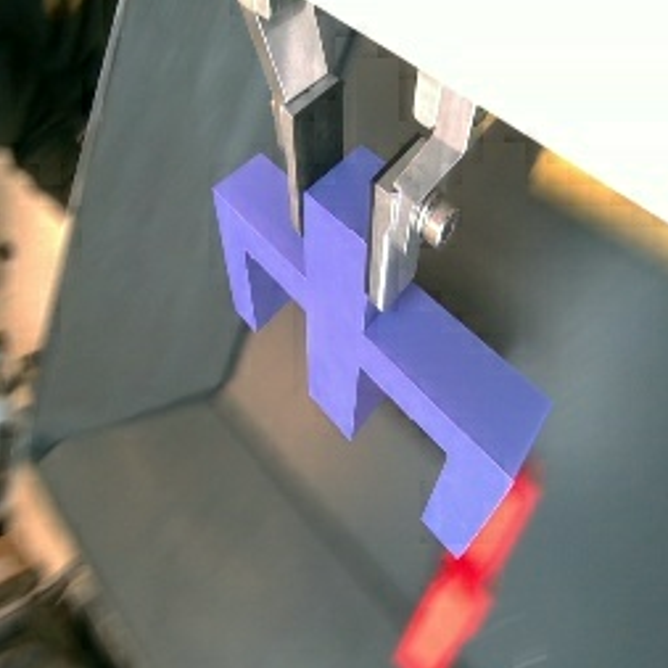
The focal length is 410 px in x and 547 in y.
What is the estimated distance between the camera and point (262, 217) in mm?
181

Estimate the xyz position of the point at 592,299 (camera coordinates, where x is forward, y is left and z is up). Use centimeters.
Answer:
(35.5, -22.3, 2.2)

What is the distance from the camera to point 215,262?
486 mm

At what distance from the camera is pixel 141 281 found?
0.473m

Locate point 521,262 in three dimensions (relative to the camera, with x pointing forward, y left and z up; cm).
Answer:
(37.9, -17.2, 4.9)

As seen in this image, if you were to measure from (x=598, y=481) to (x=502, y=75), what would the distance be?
373mm

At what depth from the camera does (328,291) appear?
15.7cm

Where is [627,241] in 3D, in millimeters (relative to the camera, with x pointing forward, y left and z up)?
(342, -244, 58)

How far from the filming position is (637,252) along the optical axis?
34.0cm

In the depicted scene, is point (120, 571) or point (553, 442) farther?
point (120, 571)

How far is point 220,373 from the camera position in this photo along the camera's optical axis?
53.1 centimetres

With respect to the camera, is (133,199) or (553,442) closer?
(553,442)

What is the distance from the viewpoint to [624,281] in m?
0.344

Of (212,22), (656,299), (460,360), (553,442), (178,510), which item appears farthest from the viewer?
(178,510)

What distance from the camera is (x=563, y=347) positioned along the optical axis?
1.200 ft

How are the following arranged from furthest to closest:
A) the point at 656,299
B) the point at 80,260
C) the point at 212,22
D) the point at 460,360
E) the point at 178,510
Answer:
the point at 178,510 → the point at 80,260 → the point at 212,22 → the point at 656,299 → the point at 460,360

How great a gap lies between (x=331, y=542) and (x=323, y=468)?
0.063m

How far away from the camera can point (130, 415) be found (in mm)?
525

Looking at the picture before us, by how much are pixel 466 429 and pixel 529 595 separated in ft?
1.064

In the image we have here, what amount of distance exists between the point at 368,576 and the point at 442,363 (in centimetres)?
36.6

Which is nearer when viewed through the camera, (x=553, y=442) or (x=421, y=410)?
(x=421, y=410)

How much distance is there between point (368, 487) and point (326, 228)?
351 mm

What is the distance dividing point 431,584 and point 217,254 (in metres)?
0.361
